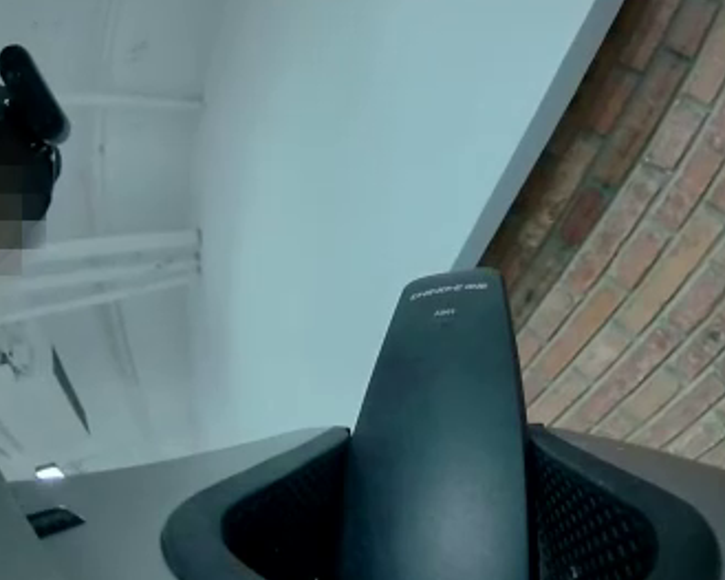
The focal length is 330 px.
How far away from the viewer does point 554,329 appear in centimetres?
55.5

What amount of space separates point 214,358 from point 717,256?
2229 mm

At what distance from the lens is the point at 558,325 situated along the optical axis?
0.55 metres

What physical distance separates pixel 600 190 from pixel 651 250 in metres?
0.13

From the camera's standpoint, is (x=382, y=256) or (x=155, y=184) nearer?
(x=382, y=256)

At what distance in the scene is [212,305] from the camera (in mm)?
1785

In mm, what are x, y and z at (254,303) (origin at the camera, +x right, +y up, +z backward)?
(-407, -52, -1279)

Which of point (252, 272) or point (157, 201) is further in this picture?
point (157, 201)

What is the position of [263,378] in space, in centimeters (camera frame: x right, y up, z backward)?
(-40.7, -35.8, -137.3)

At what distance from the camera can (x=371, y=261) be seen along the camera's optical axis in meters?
0.70

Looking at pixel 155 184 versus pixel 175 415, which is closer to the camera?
pixel 155 184

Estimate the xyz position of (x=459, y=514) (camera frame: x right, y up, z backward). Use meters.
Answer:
(0.025, -0.065, -0.084)

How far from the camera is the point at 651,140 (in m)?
0.35

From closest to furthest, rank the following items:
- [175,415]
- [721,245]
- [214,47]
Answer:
[721,245] → [214,47] → [175,415]

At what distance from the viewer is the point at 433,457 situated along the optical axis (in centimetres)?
9.7

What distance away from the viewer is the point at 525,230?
22.01 inches

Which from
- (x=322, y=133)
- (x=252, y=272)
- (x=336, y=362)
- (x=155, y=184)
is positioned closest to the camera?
(x=322, y=133)

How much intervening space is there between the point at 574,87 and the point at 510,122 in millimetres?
129

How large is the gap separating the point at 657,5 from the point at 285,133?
91.3 cm

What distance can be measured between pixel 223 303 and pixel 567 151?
1568 mm

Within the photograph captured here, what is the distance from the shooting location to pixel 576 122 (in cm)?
43.9

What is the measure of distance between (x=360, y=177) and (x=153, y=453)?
165.49 inches

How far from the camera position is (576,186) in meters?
0.47
